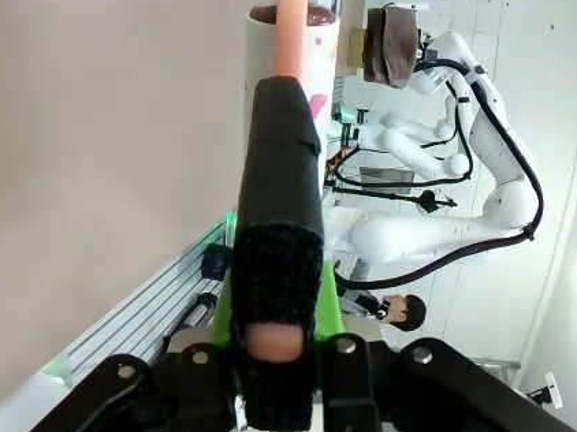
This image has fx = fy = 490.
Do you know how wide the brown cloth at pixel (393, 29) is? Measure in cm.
10 centimetres

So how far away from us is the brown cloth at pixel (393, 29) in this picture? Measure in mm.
886 millimetres

